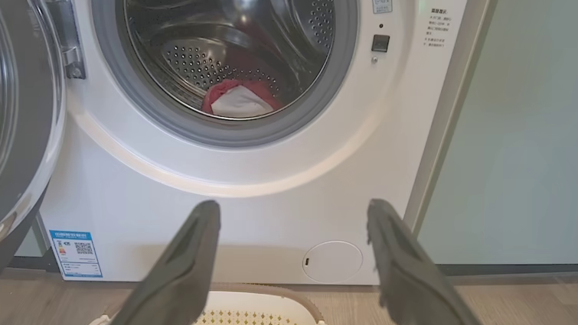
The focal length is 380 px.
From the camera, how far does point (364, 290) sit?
0.753 meters

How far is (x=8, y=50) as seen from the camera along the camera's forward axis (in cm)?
36.0

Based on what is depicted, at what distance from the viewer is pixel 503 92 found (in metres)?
0.534

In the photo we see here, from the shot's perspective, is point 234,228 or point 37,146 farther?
point 234,228

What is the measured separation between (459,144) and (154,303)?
0.583 meters

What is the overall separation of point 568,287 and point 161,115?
0.919 m

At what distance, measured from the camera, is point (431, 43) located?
0.485 metres

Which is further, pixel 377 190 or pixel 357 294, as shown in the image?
pixel 357 294

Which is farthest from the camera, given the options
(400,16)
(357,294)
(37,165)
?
(357,294)

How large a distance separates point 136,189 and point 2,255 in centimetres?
20.7

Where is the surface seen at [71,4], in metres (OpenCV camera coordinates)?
(-0.263, -0.192, 0.462)

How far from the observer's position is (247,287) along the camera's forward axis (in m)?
0.547

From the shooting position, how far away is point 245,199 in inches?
23.97

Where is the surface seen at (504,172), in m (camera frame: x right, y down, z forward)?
(0.361, 0.016, 0.611)

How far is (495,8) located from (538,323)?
61.6 cm

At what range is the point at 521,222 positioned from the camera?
2.217 feet

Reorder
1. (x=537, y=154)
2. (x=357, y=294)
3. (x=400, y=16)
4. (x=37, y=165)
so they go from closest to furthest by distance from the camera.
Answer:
(x=37, y=165) → (x=400, y=16) → (x=537, y=154) → (x=357, y=294)

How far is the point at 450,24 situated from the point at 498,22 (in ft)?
0.231

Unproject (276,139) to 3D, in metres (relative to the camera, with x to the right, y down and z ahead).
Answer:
(-0.018, -0.035, 0.579)

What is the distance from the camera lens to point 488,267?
29.44 inches

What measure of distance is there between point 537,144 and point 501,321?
0.364 m

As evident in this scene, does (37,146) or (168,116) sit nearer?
(37,146)

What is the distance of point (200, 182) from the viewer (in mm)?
605
